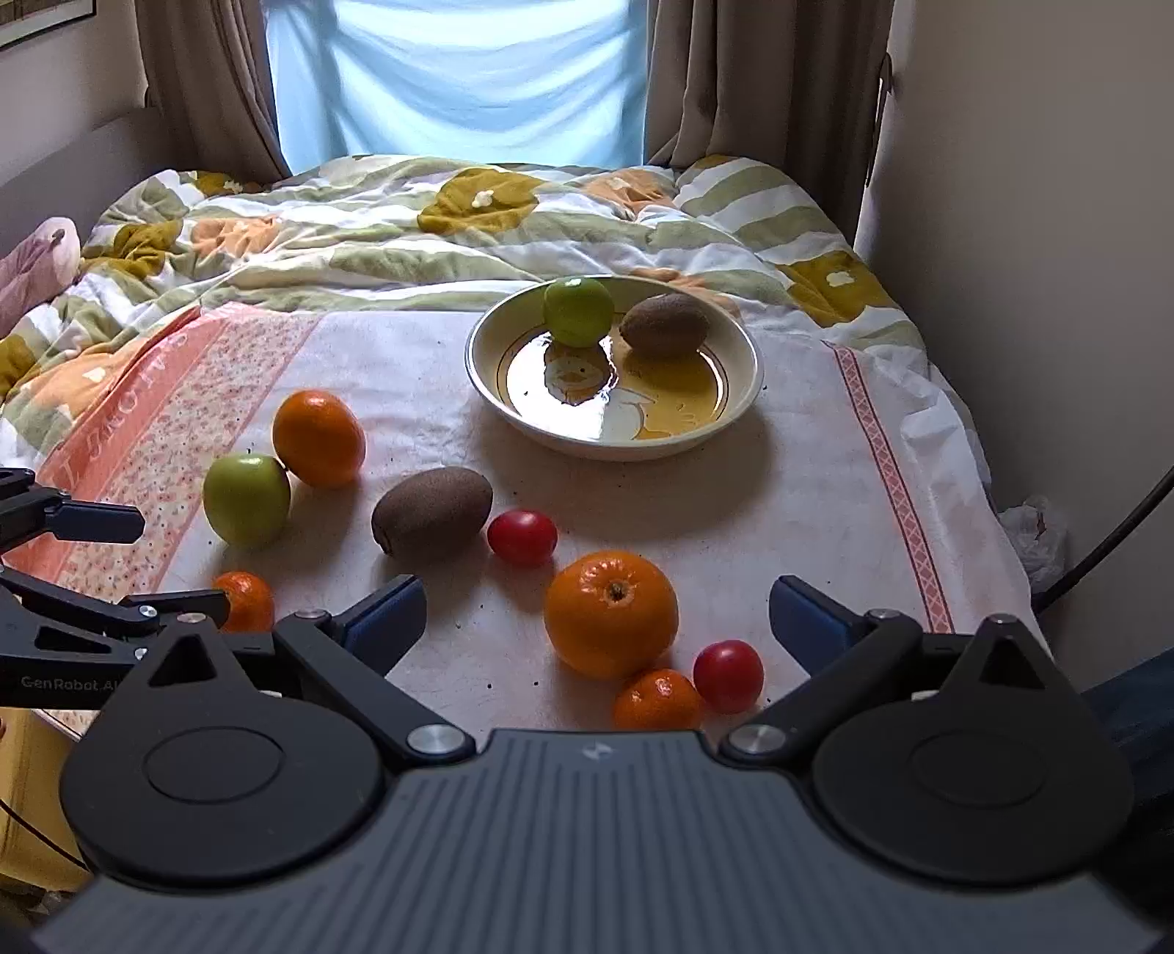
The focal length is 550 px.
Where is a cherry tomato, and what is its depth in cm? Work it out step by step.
Location: (522, 537)
Edge pixels: (486, 535), (557, 544)
Span in the image = √((557 − 486)² + (544 − 535)²) = 72 px
Actual span ≈ 3.7 cm
Depth = focal length × actual span / span in the image = 550 × 3.7 / 72 = 28.3 cm
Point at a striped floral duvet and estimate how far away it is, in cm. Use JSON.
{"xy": [455, 220], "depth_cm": 97.4}
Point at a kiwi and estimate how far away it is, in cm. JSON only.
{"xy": [432, 514], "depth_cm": 26.0}
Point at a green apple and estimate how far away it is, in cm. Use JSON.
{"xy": [246, 509], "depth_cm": 25.1}
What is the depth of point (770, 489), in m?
0.325
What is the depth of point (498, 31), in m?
1.190
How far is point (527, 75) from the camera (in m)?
1.286
